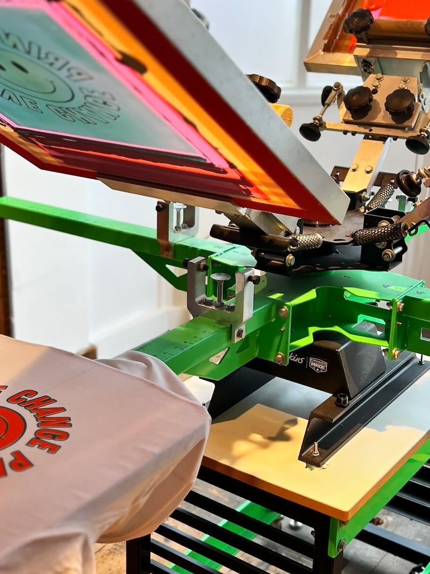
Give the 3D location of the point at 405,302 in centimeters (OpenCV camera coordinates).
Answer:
(36, 3, 158)

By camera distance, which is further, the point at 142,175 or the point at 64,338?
the point at 64,338

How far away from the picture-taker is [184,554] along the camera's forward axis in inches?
78.9

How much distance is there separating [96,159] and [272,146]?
0.45 metres

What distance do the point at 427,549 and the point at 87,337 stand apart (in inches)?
58.7

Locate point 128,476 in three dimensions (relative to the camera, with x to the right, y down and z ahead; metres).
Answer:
(-0.10, 0.22, 0.96)

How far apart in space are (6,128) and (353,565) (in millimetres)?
1585

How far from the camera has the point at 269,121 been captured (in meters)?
0.98

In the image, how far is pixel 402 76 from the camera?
1763 mm

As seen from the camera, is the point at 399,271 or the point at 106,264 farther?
the point at 399,271

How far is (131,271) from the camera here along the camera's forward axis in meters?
3.53

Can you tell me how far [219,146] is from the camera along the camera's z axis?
1.10 meters

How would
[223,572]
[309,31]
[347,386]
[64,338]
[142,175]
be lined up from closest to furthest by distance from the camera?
1. [142,175]
2. [347,386]
3. [223,572]
4. [64,338]
5. [309,31]

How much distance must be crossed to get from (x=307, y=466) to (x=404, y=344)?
30cm

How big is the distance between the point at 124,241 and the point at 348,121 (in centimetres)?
55

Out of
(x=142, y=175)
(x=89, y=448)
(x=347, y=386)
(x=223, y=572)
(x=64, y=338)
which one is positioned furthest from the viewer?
(x=64, y=338)

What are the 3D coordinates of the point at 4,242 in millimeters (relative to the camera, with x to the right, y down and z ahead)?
(-704, -149, 2762)

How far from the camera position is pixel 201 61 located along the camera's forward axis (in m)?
0.84

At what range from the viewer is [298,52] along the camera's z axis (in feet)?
12.0

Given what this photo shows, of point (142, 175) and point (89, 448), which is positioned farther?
point (142, 175)

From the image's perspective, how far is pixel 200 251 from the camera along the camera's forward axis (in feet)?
5.78

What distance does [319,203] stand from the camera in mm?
1167

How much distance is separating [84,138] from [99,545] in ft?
5.07
